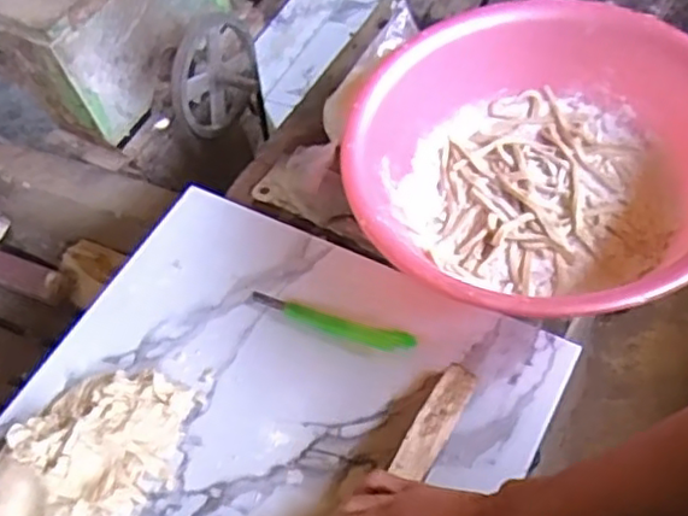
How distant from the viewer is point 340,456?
719 mm

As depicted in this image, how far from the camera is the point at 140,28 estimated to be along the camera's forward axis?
4.005 feet

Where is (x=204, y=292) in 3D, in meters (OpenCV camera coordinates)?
(-0.152, 0.038, 0.849)

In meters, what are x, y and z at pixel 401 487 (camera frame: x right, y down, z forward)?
(0.048, 0.186, 0.612)

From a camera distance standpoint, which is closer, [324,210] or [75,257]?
[324,210]

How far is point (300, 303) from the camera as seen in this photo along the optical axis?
2.701 feet

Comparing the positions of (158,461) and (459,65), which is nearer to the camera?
(158,461)

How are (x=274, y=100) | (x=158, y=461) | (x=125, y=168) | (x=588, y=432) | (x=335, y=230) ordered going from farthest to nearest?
(x=274, y=100), (x=588, y=432), (x=125, y=168), (x=335, y=230), (x=158, y=461)

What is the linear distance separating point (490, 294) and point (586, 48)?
0.386 metres

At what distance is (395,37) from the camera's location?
91.3 centimetres

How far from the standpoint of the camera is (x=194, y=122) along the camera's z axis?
48.81 inches

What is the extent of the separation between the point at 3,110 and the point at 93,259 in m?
0.757

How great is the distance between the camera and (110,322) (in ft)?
2.794

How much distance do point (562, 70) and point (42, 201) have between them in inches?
35.43

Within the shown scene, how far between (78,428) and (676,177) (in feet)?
2.238

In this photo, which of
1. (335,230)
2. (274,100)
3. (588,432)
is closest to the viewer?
(335,230)

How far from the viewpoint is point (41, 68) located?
1.137 metres

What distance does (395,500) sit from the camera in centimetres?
59.5

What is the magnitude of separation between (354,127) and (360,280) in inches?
6.54

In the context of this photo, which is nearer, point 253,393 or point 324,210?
point 253,393

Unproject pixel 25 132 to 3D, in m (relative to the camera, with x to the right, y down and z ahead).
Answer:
(-0.789, -0.316, 1.956)

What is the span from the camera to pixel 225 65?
1.274 metres

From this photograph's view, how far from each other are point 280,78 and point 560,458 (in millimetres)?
1368
